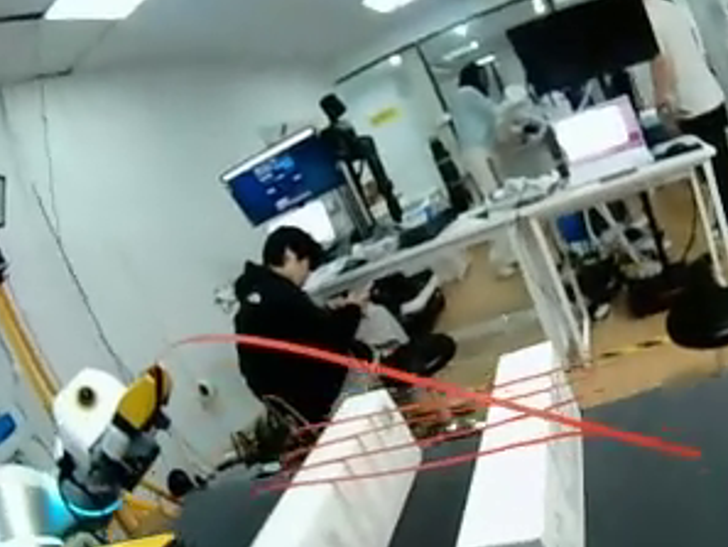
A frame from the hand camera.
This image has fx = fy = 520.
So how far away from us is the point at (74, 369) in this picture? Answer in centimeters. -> Maybe 235.0 centimeters.
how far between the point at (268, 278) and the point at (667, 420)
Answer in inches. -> roughly 60.5 inches
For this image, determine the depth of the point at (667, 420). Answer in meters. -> It's about 0.459 meters away.
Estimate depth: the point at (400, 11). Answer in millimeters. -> It's 5091 millimeters away.
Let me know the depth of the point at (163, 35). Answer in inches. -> That's 126.4 inches.
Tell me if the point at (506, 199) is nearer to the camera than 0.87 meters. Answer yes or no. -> no
